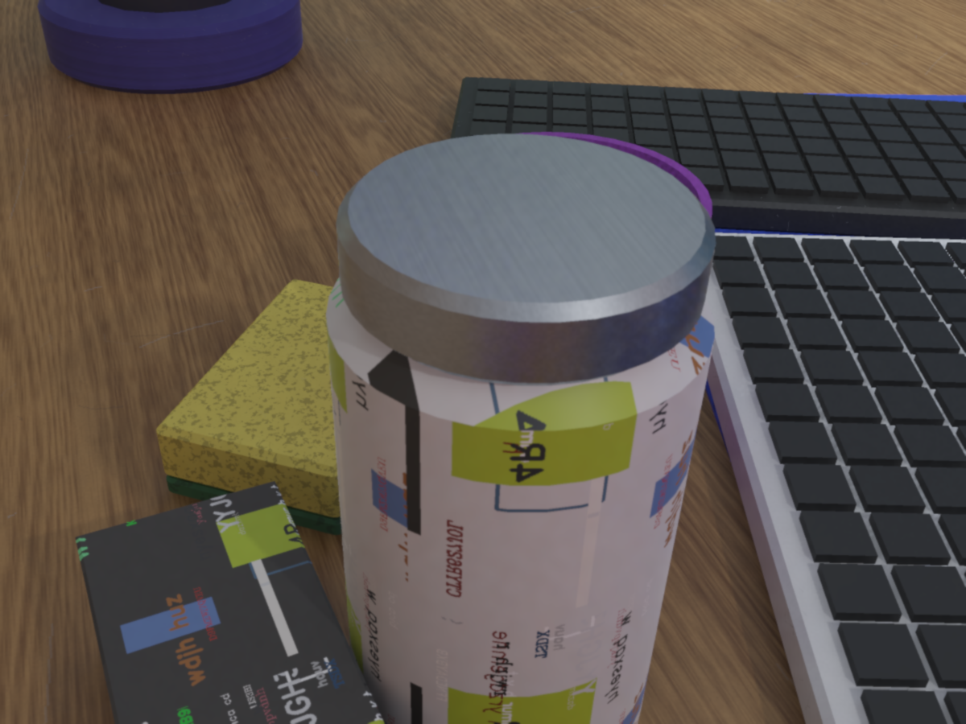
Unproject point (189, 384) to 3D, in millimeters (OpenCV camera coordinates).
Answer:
(-98, 7, 343)

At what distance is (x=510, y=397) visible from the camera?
0.156 metres

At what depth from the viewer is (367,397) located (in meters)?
0.165

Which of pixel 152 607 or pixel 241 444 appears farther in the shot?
pixel 241 444

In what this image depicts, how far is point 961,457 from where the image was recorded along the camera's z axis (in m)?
0.297

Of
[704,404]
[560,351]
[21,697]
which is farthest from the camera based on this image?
[704,404]

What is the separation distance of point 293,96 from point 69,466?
0.296 metres

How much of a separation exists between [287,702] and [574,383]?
93mm

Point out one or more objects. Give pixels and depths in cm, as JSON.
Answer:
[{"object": "jar", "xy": [514, 423], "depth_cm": 15.5}]

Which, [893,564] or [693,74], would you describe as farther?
[693,74]

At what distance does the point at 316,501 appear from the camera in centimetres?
28.2

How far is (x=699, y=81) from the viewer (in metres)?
0.583

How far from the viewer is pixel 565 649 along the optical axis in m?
0.187

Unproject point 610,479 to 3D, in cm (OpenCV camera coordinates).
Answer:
(2.1, 1.9, 16.5)

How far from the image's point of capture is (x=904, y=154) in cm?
46.6

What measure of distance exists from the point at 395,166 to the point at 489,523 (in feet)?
0.212

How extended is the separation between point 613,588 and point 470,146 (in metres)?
0.085

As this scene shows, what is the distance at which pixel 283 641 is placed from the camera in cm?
21.2
